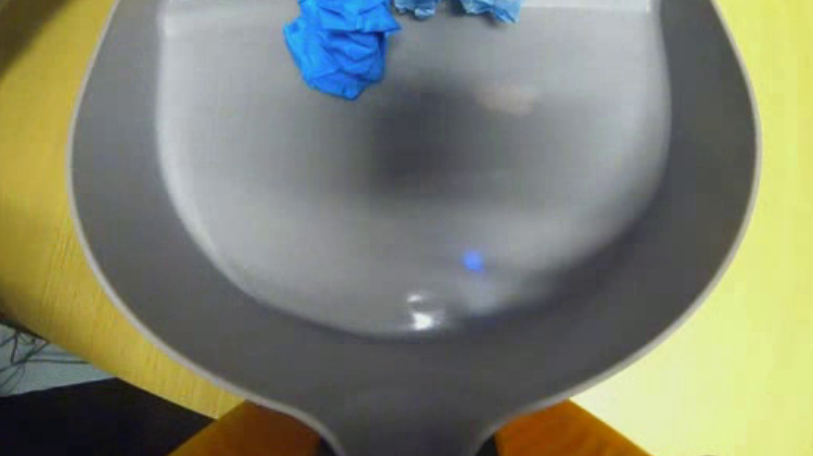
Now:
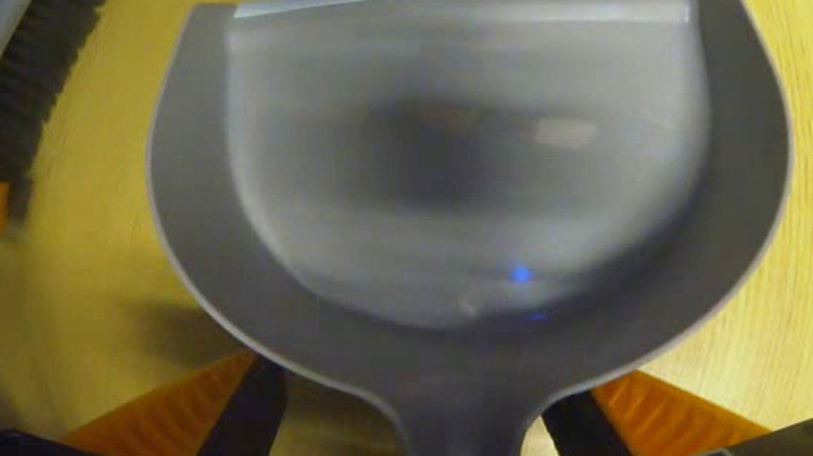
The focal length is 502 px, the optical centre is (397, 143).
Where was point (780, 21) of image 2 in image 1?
hidden
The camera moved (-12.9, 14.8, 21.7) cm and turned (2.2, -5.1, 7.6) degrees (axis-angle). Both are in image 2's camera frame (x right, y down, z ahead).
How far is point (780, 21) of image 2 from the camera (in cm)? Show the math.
In image 1: hidden, so can't triangulate
Estimated depth ≈ 15.9 cm
